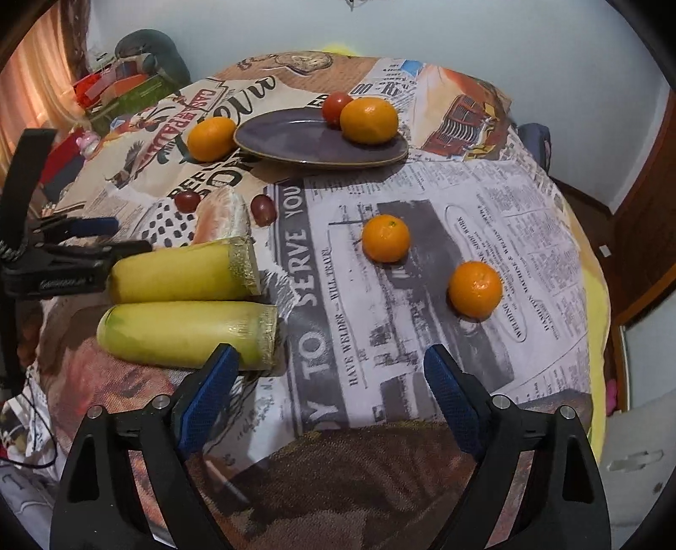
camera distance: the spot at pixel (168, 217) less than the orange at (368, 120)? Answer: yes
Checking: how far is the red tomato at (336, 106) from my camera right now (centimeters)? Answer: about 27.4 centimeters
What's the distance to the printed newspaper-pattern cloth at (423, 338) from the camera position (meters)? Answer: about 0.153 meters
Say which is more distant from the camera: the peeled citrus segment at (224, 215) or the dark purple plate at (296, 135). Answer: the dark purple plate
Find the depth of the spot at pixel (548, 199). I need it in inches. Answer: about 8.9 inches
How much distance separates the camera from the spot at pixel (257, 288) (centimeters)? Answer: about 13.4 centimeters
